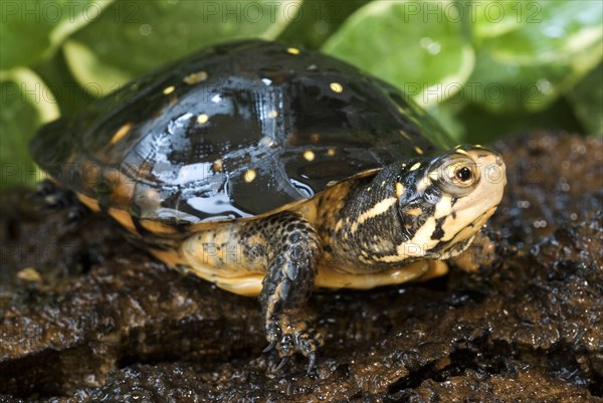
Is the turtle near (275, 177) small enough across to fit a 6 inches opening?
Yes.
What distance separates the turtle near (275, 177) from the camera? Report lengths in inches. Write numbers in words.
Nine inches.
